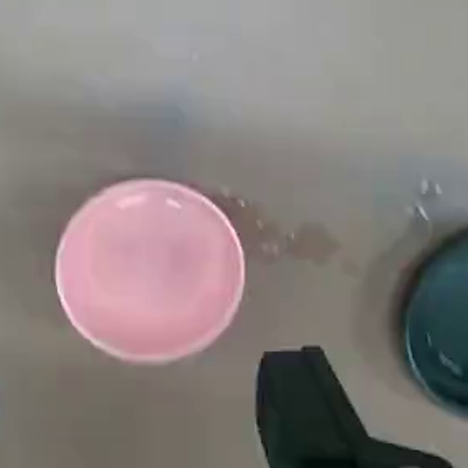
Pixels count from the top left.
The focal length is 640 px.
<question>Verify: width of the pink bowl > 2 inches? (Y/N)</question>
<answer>Y.</answer>
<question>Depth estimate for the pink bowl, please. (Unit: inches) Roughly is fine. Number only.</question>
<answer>19</answer>
